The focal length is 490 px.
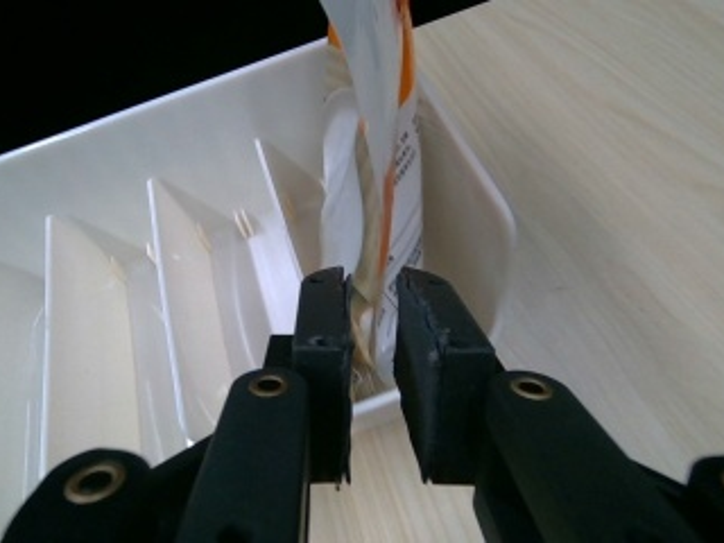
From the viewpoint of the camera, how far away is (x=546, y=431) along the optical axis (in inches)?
2.48

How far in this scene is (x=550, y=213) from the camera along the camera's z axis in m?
0.261

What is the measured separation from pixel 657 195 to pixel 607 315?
7.6cm

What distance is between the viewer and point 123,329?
24.0cm

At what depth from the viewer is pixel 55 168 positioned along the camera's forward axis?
0.206 metres

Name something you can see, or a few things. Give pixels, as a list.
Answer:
- orange-and-white pouch (376, 125)

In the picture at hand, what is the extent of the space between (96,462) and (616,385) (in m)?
0.206

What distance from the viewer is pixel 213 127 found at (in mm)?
219

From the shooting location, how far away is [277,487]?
53mm

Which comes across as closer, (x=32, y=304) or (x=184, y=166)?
(x=184, y=166)

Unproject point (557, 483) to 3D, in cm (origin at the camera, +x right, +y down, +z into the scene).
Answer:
(2.1, 2.3, 5.5)

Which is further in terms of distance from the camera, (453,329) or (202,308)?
(202,308)

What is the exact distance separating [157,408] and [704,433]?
9.00 inches

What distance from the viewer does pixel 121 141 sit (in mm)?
208

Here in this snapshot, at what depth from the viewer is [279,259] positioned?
0.260 metres

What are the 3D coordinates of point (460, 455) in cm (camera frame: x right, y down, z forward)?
(1.6, 3.0, 8.0)

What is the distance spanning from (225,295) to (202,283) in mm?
17

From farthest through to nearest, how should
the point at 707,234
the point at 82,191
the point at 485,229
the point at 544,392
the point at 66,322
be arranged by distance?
1. the point at 707,234
2. the point at 82,191
3. the point at 66,322
4. the point at 485,229
5. the point at 544,392
